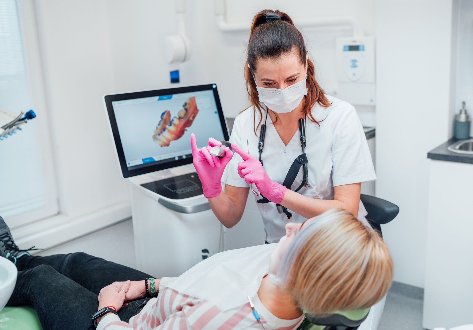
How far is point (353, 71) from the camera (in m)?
1.97
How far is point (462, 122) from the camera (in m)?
1.83
